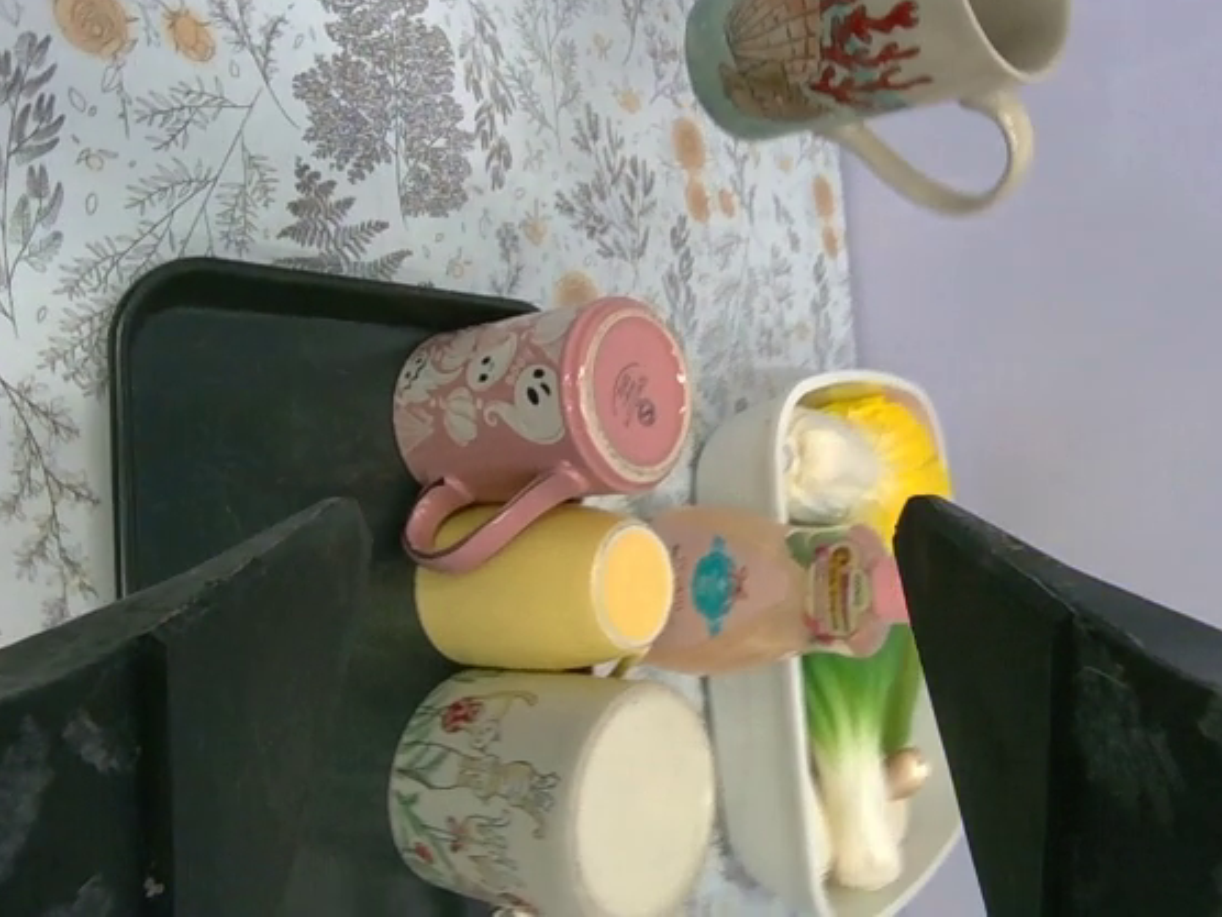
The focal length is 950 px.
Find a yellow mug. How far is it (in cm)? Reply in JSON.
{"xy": [565, 603], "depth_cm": 40.2}
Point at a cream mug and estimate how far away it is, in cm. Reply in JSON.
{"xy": [862, 27], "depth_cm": 35.7}
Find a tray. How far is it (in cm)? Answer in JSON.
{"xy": [260, 350], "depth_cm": 40.3}
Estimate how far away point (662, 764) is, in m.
0.408
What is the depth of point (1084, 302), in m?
0.738
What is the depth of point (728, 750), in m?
0.605
